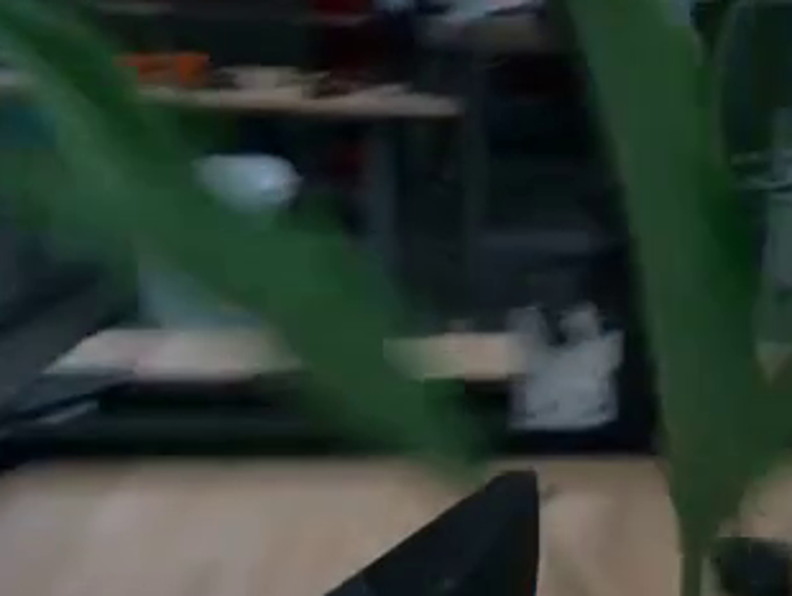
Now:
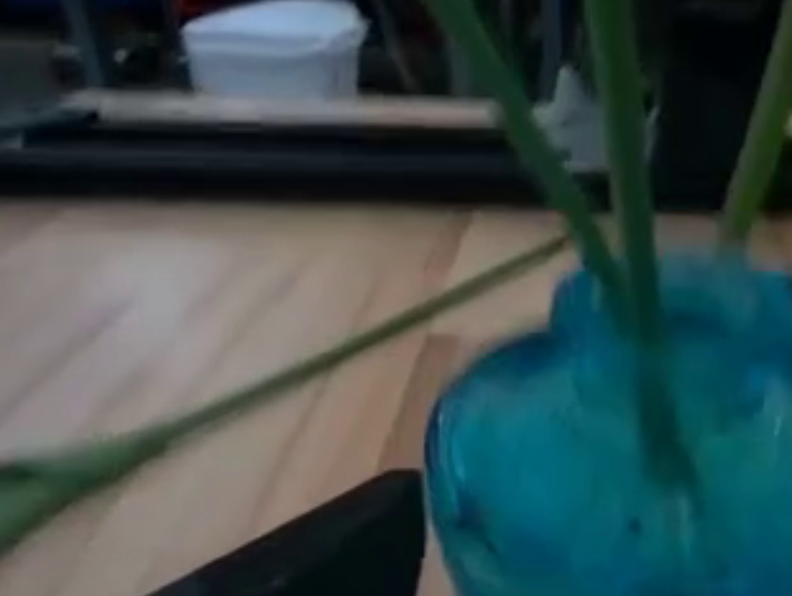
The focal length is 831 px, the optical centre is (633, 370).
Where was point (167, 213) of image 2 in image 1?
[222, 471]
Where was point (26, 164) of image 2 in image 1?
[97, 432]
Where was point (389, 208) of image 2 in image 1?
[407, 459]
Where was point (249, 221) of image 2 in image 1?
[294, 477]
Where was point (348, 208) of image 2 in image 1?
[373, 460]
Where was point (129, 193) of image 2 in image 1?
[184, 451]
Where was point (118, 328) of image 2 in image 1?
[219, 595]
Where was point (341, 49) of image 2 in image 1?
[271, 206]
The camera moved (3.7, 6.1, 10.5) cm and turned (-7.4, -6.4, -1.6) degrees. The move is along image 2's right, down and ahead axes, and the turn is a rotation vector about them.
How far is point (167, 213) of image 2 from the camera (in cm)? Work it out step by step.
Same point in image 1: (222, 471)
Lens distortion: small
Corrected for the turn = (222, 471) rotated by (7.4, 6.4, 1.6) degrees = (333, 351)
Disparity in x = 333 - 167 = 166 px
Pixels from centre = 333 - 633 = -300 px
Depth = (focal length * move right - pixels from centre * move ahead) / disparity = (831 * 3.7 - (-300) * 10.5) / 166 = (3074.7 - (-3150)) / 166 = 6224.7 / 166 = 37.5 cm
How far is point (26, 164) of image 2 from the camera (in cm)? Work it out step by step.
Same point in image 1: (97, 432)
Lens distortion: too large to triangulate
Depth by eye ≈ 38.0 cm
